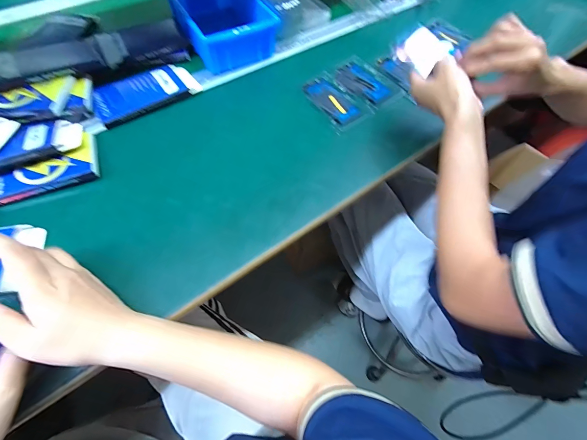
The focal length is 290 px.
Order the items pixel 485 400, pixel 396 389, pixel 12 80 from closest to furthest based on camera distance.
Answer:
pixel 12 80
pixel 485 400
pixel 396 389

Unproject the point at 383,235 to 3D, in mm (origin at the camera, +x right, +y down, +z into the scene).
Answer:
(192, 33, 607)

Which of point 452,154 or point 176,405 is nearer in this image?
point 452,154

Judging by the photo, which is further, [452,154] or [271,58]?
[271,58]

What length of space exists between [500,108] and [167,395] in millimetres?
1326

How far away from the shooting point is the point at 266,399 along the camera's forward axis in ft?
0.990

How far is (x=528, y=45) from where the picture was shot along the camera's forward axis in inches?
14.58

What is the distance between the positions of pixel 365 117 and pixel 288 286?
0.652m

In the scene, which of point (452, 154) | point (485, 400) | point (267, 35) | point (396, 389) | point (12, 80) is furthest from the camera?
point (396, 389)

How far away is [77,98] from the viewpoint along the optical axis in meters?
0.419

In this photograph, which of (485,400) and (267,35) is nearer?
(267,35)

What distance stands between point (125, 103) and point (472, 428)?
2.658 ft

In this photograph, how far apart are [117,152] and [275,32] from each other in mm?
320

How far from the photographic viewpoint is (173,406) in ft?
1.422

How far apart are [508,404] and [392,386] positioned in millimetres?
422

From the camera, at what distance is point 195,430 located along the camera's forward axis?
41.9cm

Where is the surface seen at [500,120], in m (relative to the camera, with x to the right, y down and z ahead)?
(0.776, -0.373, 1.069)

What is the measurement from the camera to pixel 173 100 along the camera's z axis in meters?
0.439

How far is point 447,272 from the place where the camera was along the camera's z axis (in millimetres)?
356

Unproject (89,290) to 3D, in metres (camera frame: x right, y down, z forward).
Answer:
(-0.192, 0.066, 0.270)

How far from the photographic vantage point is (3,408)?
0.229 meters

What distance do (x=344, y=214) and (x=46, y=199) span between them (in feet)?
1.756

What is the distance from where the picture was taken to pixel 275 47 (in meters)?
0.509
